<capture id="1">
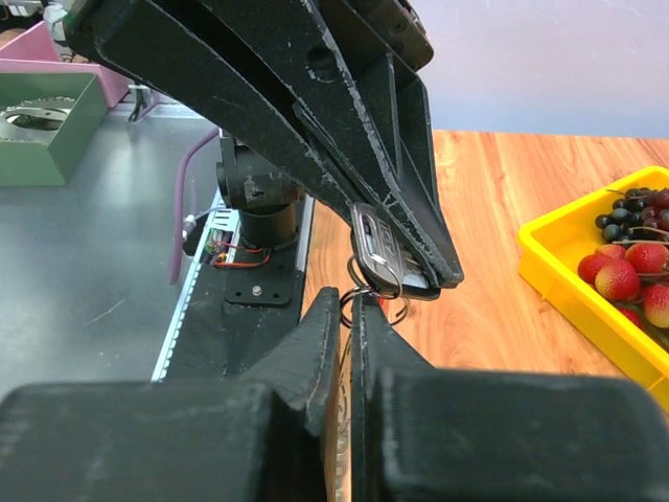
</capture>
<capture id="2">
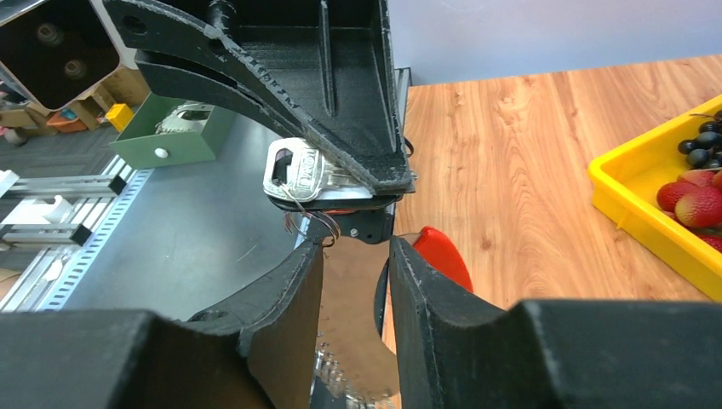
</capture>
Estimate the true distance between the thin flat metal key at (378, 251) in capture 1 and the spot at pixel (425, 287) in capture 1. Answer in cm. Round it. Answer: Approx. 3 centimeters.
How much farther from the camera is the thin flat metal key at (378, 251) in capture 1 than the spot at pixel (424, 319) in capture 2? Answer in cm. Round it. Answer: 6 centimeters.
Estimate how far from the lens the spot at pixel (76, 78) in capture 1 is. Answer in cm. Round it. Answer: Approx. 69 centimeters.
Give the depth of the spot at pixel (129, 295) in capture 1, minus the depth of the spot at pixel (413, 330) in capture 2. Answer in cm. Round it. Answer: 40 centimeters.
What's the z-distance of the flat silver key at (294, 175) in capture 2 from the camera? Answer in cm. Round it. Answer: Approx. 13 centimeters.
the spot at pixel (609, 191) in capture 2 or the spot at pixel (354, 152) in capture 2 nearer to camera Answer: The spot at pixel (354, 152) in capture 2.
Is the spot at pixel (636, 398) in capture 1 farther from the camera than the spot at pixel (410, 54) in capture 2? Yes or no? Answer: No.
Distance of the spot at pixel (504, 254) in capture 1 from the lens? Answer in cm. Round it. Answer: Approx. 53 centimeters.
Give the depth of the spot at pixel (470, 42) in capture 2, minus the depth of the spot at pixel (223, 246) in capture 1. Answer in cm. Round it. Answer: 11 centimeters.
